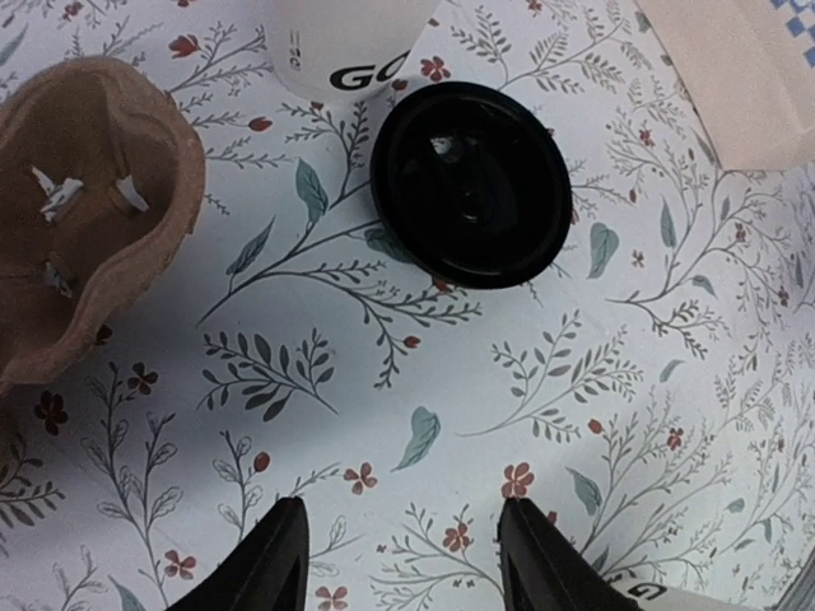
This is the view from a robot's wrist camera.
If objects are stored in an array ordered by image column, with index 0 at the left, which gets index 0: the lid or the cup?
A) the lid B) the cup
B)
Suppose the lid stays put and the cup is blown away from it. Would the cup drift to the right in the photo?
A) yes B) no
B)
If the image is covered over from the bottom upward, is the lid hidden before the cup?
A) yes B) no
A)
